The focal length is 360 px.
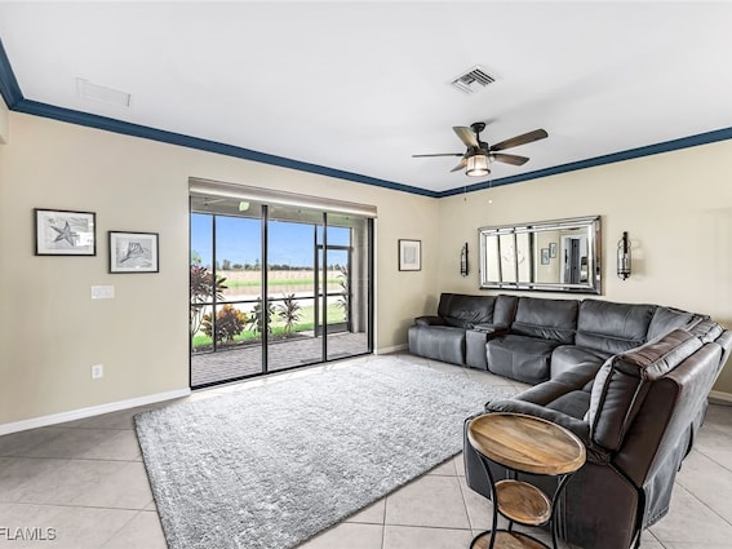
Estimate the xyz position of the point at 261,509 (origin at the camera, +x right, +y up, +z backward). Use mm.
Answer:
(-592, -1341, -2080)

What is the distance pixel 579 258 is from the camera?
4740mm

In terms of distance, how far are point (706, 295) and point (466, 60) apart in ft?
11.9

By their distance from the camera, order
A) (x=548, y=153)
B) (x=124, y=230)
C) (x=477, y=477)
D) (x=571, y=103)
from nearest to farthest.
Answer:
1. (x=477, y=477)
2. (x=571, y=103)
3. (x=124, y=230)
4. (x=548, y=153)

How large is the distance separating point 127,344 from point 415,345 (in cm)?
376

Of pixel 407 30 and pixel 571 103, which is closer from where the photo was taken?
pixel 407 30

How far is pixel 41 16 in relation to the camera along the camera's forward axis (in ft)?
7.02

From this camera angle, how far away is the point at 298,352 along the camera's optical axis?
5.55 m

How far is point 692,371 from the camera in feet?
5.08

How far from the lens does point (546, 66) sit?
2494 millimetres

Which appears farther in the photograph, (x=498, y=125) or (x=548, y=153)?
(x=548, y=153)

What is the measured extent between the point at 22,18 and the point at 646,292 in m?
5.93

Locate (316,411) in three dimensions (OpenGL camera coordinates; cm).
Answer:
(-46, -131, -347)

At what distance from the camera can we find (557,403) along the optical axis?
245 centimetres

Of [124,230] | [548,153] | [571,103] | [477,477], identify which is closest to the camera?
[477,477]

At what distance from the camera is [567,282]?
4.87 metres

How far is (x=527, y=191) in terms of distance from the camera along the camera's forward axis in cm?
532

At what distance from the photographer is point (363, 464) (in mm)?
2538

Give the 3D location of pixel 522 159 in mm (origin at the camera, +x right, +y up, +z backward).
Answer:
(1572, 1151, -3545)

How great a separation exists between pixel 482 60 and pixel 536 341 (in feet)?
11.0

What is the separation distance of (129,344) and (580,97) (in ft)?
15.5

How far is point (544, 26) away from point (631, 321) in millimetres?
3313

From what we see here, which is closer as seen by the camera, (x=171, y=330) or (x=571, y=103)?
(x=571, y=103)
